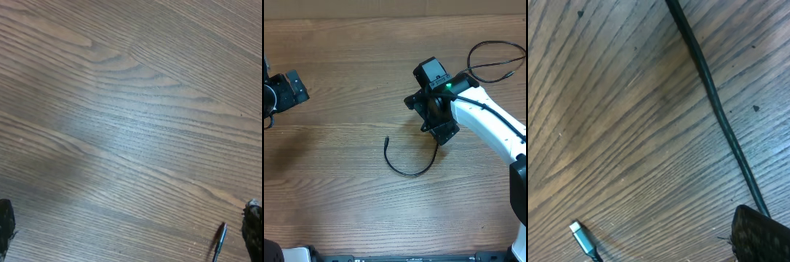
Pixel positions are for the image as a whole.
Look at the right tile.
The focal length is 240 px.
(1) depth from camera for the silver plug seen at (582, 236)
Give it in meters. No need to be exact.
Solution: 0.20 m from the camera.
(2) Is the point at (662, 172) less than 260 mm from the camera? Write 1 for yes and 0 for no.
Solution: 1
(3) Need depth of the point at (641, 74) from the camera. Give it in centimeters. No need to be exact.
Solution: Somewhere near 14 cm.
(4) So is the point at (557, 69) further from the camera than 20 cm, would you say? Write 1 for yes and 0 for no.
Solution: 0
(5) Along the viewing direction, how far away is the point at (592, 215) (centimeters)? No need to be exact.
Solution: 19 cm, roughly.
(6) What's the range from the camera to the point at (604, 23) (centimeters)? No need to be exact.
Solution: About 13 cm.
